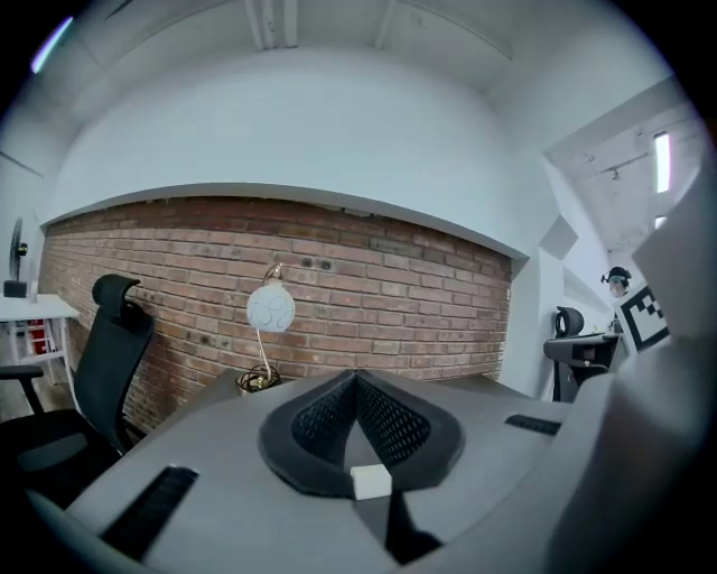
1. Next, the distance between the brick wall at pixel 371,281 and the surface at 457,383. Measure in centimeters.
60.8
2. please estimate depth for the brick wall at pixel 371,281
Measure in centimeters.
65.2
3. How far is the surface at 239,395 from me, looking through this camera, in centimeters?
39.6
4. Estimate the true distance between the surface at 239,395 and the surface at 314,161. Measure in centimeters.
78.6
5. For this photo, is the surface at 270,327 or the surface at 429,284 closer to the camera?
surface at 270,327
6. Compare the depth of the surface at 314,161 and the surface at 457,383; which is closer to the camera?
surface at 314,161
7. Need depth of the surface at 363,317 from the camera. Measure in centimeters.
64.0
